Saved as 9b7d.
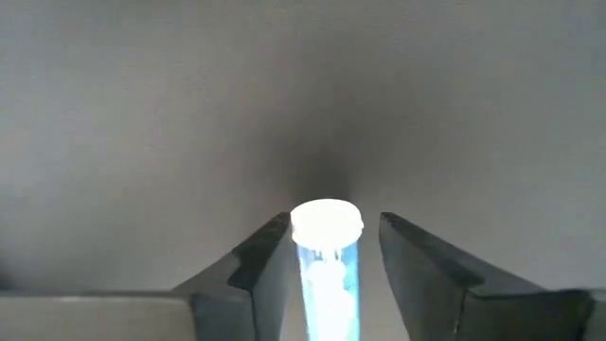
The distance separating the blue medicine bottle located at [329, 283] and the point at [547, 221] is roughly 10.7 centimeters.
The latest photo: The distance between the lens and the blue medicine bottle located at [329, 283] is 9.9 centimeters.
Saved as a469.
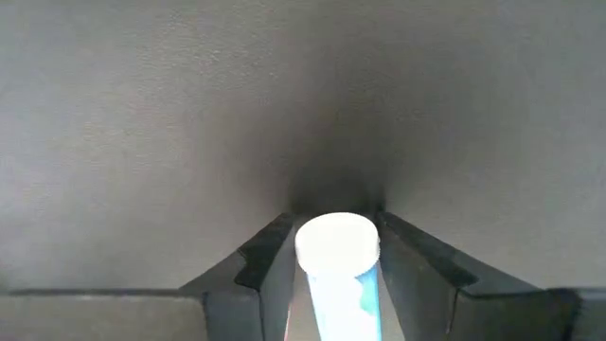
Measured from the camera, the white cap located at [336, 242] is 9.1 centimeters away.
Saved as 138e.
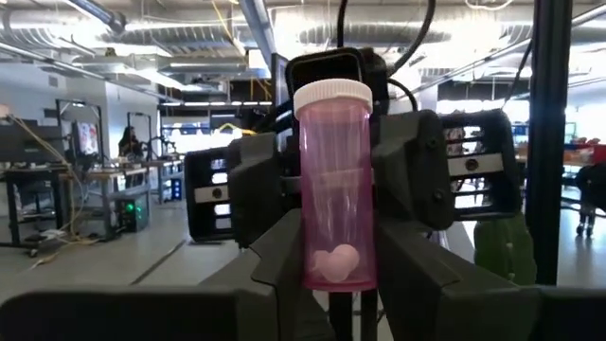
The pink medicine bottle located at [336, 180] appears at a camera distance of 9.6 centimeters.
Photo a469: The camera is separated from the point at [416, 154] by 10.5 centimeters.
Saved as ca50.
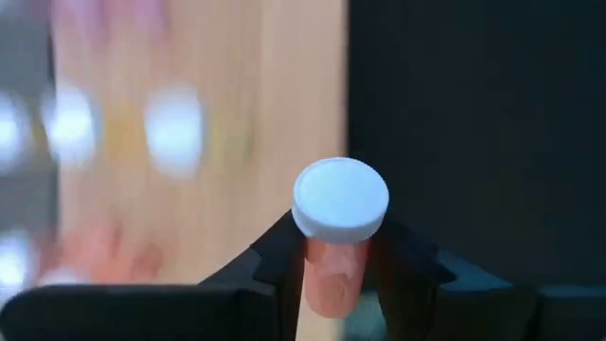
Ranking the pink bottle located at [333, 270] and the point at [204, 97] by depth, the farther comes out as the point at [204, 97].
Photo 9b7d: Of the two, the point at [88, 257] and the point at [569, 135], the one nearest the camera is the point at [569, 135].
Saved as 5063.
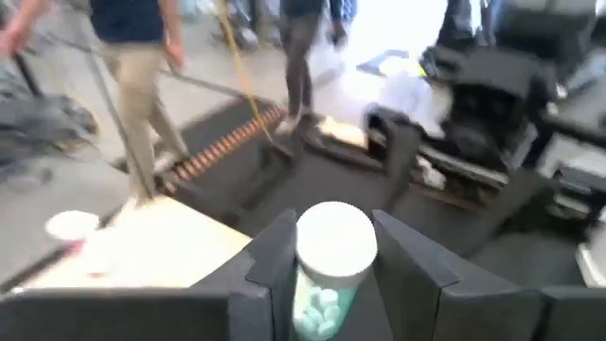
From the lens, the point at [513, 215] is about 21.1 centimeters away.
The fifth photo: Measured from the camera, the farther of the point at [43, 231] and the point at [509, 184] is the point at [43, 231].
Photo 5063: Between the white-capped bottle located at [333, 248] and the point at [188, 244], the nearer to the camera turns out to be the white-capped bottle located at [333, 248].
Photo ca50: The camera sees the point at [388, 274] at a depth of 8.2 centimeters.
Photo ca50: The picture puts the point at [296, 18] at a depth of 16.4 centimeters.
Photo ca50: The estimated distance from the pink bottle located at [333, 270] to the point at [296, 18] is 13.4 centimeters.
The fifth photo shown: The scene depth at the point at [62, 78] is 293.8 centimeters.
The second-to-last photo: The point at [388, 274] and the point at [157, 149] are 16.3 centimeters apart.
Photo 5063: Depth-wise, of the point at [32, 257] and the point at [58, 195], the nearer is the point at [32, 257].
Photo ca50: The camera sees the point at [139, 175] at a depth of 19.5 centimeters.
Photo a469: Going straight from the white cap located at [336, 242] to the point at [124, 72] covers 8.8 centimeters.
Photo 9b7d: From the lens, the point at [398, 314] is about 15.3 centimeters away.
